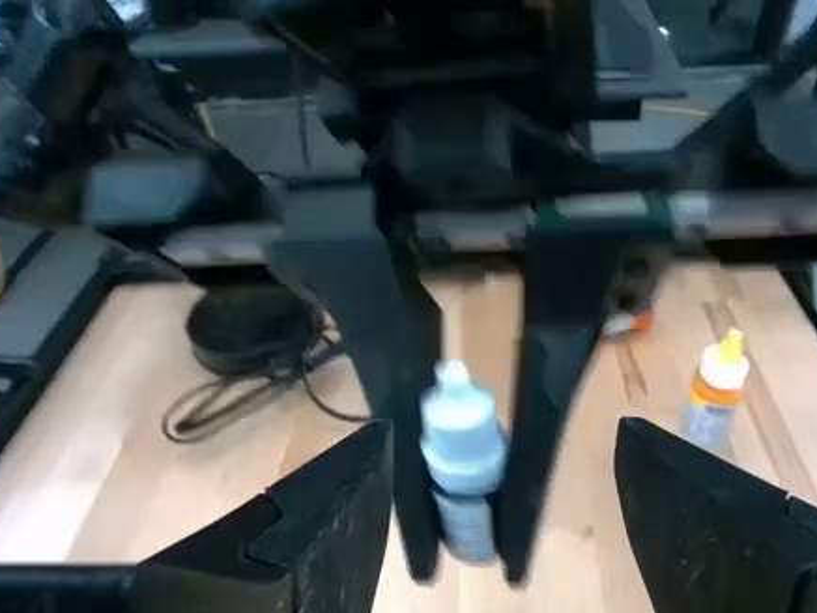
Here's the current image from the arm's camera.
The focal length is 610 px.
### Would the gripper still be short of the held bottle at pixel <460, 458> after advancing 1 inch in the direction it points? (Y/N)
N

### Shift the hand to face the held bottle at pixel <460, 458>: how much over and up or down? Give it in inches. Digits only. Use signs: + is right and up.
(-0.4, -0.4)

